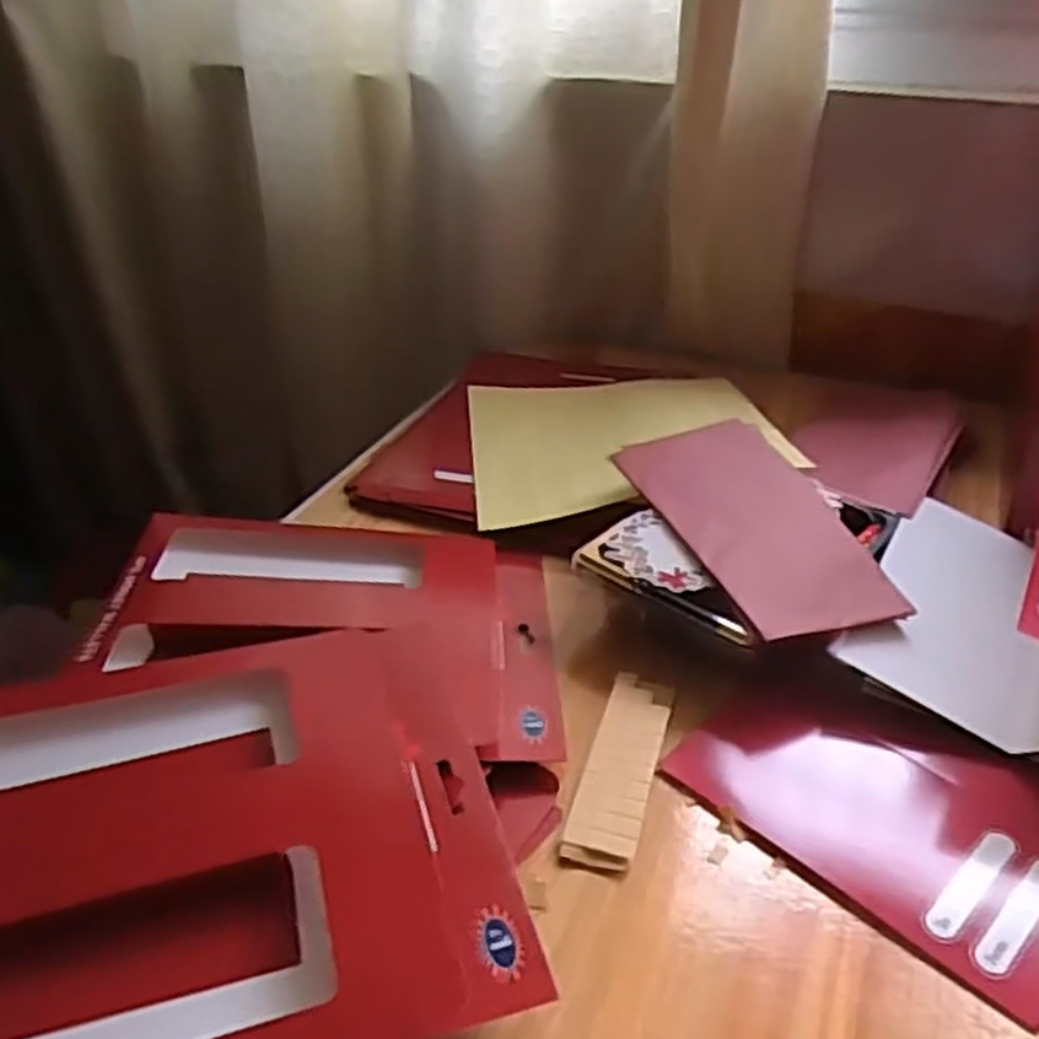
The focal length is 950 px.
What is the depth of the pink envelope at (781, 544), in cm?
53.2
